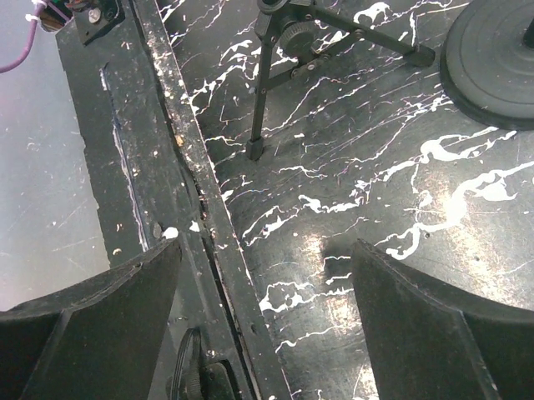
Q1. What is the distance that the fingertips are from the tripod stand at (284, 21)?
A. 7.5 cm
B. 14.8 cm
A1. B.

